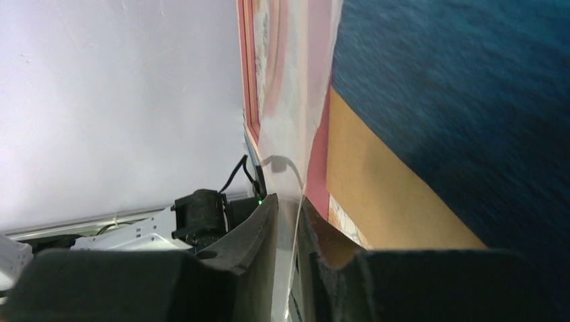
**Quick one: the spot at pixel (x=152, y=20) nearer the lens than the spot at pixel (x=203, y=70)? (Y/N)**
Y

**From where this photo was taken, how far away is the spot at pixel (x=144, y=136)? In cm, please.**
69.7

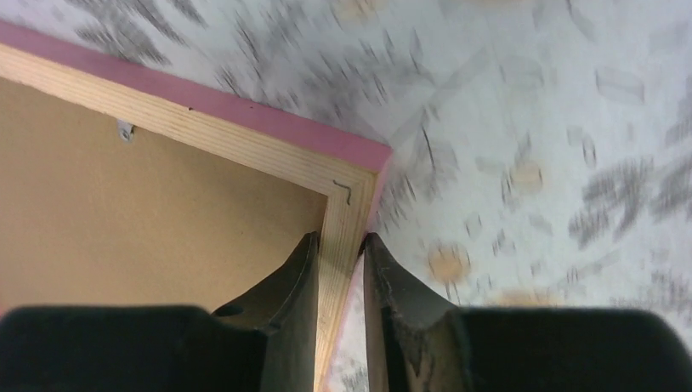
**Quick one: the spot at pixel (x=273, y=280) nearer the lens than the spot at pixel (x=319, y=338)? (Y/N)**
Y

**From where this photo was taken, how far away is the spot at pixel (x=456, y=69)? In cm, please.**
11.0

